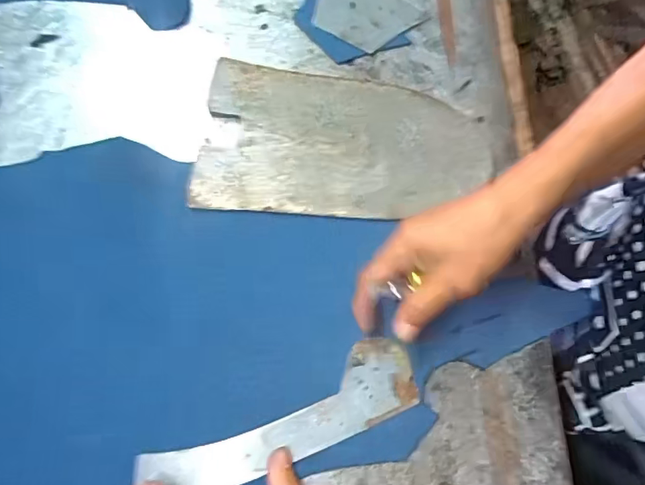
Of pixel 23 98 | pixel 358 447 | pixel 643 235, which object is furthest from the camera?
pixel 23 98

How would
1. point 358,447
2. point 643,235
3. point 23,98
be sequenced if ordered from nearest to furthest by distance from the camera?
point 643,235 < point 358,447 < point 23,98

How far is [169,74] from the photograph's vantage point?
0.492 meters

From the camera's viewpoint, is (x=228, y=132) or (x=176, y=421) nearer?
(x=176, y=421)

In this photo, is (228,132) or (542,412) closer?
(542,412)

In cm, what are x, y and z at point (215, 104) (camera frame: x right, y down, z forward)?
(-9.8, -12.6, 47.4)

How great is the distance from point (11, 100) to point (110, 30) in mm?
115

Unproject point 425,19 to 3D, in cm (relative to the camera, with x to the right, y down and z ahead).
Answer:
(10.2, -22.1, 50.9)

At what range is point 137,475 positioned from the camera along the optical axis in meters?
0.372

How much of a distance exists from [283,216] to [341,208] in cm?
5.1

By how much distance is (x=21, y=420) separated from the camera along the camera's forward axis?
396mm

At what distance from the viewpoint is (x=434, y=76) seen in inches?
19.35

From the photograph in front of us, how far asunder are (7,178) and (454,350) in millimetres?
405

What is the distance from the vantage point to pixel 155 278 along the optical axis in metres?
0.429

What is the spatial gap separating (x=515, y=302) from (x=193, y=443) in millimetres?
279

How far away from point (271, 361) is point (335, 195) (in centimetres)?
15.2

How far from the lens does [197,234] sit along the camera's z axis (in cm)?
43.5

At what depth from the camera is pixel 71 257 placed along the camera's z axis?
0.431m

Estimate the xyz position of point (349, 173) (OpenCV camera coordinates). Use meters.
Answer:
(0.024, -0.062, 0.456)

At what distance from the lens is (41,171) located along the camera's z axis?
44.5 centimetres

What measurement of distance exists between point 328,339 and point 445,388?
0.334ft

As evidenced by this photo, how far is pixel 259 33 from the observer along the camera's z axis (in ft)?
1.672

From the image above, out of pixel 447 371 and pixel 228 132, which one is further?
pixel 228 132
